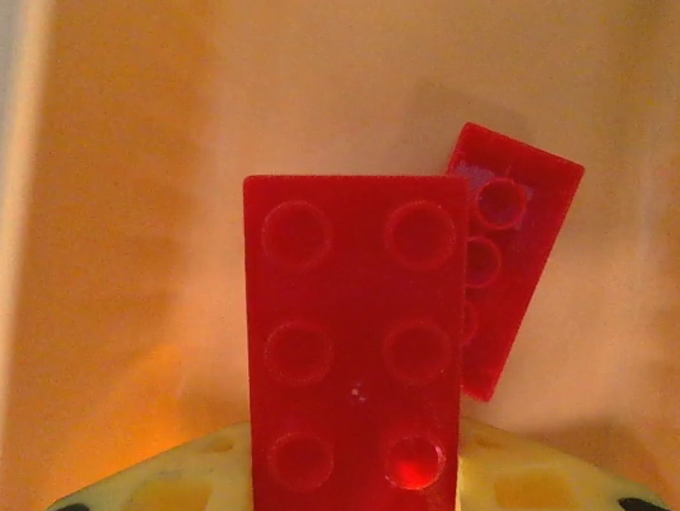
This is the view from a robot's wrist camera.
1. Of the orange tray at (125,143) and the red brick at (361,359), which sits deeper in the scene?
Between the red brick at (361,359) and the orange tray at (125,143), the one that lies farther from the camera is the orange tray.
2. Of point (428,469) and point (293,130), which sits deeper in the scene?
Between point (293,130) and point (428,469), the one that lies farther from the camera is point (293,130).
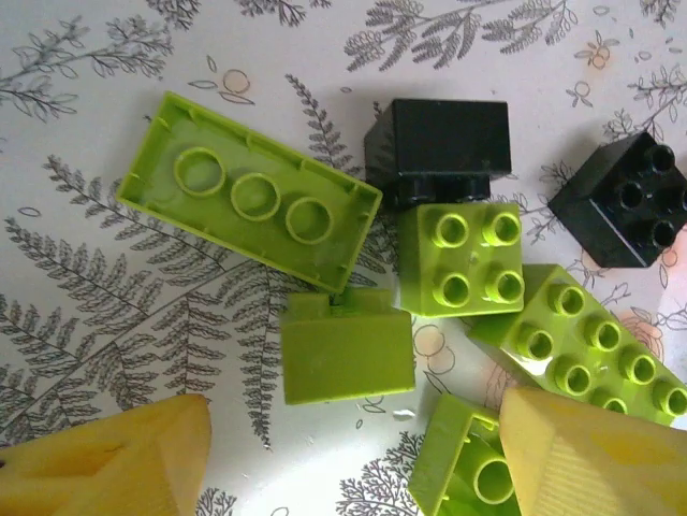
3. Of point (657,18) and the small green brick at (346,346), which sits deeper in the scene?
Between the small green brick at (346,346) and point (657,18), the one that lies farther from the camera is point (657,18).
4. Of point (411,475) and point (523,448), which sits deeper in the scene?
Between point (523,448) and point (411,475), the one that lies farther from the camera is point (411,475).
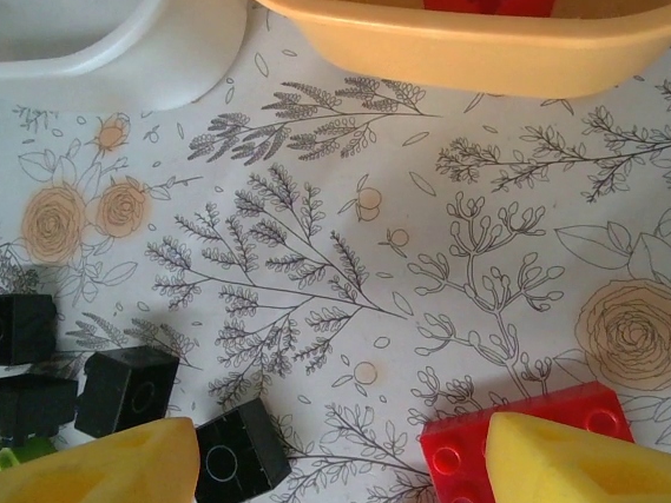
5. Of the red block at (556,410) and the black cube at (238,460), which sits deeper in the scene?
Between the black cube at (238,460) and the red block at (556,410), the one that lies farther from the camera is the black cube.
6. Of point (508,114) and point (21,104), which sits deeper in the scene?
Between point (21,104) and point (508,114), the one that lies farther from the camera is point (21,104).
